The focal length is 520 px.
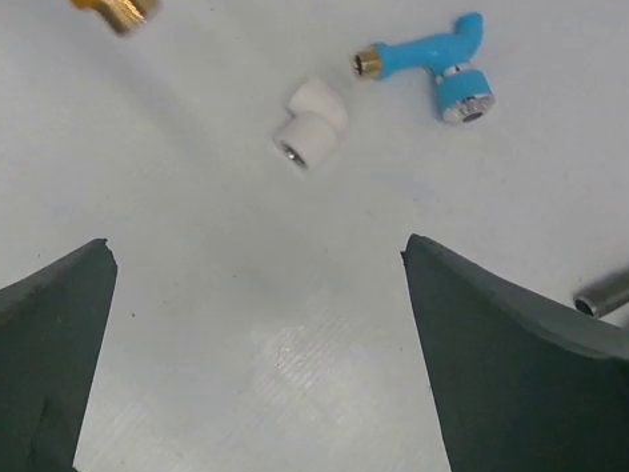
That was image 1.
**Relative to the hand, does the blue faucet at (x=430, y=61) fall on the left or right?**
Right

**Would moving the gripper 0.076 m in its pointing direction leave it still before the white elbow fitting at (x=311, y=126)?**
Yes

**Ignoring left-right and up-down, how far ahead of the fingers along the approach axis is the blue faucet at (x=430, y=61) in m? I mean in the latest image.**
0.244 m

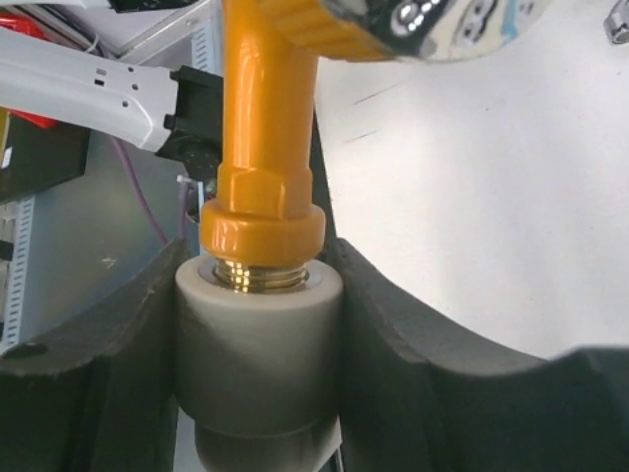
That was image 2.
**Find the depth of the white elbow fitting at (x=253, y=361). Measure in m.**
0.102 m

